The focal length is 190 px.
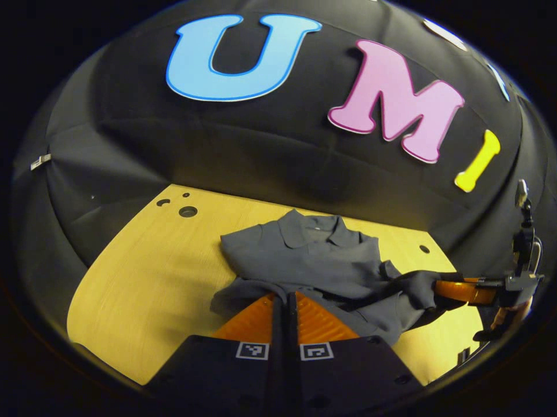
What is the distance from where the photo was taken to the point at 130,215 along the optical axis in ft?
1.769

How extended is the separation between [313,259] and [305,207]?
0.221 m

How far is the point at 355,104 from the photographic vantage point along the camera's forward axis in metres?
0.304

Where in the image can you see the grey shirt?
(315,261)

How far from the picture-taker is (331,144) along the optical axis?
39.0cm

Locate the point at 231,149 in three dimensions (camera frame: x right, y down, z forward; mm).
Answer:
(-117, -165, 427)

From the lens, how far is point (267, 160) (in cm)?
44.6

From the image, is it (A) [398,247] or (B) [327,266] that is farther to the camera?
(A) [398,247]

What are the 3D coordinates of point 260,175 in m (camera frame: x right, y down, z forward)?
(-0.048, -0.101, 0.488)

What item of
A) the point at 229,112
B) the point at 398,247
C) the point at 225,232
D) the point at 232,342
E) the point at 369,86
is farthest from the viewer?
the point at 398,247

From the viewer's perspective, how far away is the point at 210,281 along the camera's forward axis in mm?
303

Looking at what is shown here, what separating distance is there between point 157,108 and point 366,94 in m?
0.486

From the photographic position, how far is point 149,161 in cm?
46.5

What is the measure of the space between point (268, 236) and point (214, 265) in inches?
5.88

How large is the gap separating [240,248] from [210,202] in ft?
0.768

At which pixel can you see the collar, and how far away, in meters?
(315, 223), 0.526 meters

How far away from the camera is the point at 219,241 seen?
403mm

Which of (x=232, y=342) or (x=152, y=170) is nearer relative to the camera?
(x=232, y=342)

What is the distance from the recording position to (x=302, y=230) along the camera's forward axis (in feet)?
1.558
